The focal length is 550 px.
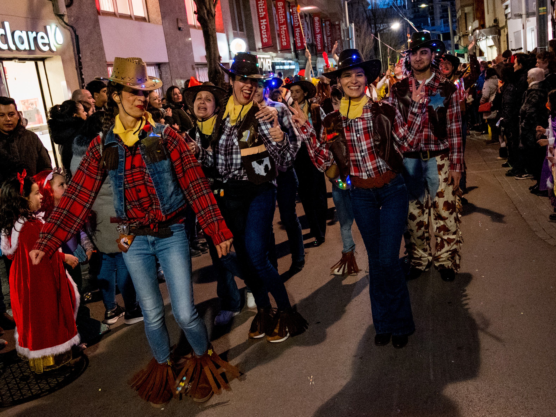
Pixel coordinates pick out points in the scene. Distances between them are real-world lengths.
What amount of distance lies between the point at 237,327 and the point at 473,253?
9.45 feet

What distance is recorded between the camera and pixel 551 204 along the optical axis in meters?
7.54

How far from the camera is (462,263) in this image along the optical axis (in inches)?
233

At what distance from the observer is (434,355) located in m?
4.04

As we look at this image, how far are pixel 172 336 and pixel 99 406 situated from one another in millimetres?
1166

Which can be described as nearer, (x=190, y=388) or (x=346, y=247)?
(x=190, y=388)

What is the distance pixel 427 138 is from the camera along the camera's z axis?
525 cm

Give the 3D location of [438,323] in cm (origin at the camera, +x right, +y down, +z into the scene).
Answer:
(131, 94, 455)

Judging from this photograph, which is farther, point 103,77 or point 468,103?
point 468,103

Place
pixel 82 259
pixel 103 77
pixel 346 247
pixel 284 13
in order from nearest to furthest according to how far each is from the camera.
pixel 103 77
pixel 82 259
pixel 346 247
pixel 284 13

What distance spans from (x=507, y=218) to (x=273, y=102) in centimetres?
422

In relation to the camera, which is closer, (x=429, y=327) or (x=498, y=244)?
(x=429, y=327)

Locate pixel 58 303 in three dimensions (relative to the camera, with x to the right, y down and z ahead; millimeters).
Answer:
(-1788, 775, 4471)

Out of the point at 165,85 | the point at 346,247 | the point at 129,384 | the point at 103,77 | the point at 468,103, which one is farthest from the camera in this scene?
the point at 165,85

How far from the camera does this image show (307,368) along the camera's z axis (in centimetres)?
406

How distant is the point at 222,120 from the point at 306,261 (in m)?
2.68

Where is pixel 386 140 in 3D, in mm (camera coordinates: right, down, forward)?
(798, -500, 4082)

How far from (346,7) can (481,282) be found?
21049 millimetres

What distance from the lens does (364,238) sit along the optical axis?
4243mm

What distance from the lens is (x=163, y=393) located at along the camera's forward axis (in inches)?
151

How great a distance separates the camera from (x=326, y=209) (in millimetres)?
7980

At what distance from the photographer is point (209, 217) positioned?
3.71 meters

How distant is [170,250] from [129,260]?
302mm
